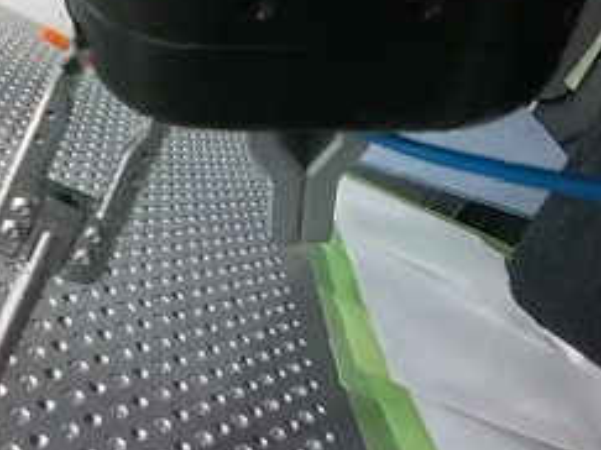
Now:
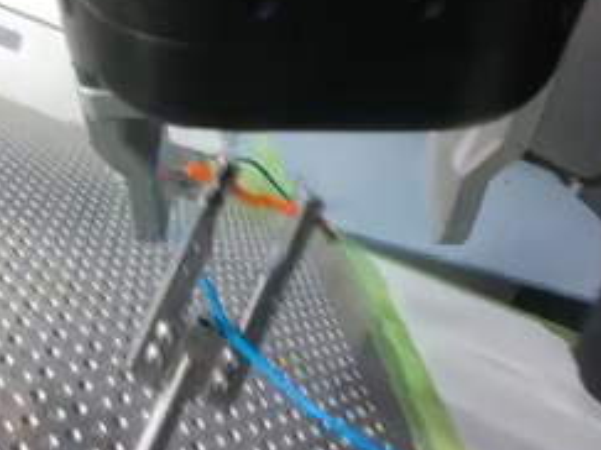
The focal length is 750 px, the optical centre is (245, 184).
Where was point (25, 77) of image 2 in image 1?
out of view
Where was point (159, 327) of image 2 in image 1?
[15, 200]
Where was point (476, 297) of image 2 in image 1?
[419, 210]
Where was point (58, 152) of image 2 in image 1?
out of view
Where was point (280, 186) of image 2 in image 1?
hidden
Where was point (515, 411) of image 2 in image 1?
[439, 317]
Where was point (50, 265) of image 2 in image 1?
out of view
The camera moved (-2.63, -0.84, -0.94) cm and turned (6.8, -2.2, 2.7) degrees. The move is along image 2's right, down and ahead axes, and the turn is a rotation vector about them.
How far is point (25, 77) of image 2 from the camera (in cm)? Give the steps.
Match in image 1: out of view, so can't triangulate
Depth by eye ~ 124.7 cm
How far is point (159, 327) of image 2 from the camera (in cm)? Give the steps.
Match in image 1: (15, 200)
Lens distortion: small
With the camera's turn undone = (15, 200) rotated by (-6.8, 2.2, -2.7) degrees = (47, 299)
Shift in x = 47 - 159 = -112 px
Pixels from centre = 47 - 245 = -198 px
Depth = (focal length * move right - pixels from centre * move ahead) / shift = (750 * (-2.63) - (-198) * (-0.94)) / (-112) = (-1972.5 - 186.12) / (-112) = -2158.62 / (-112) = 19.3 cm
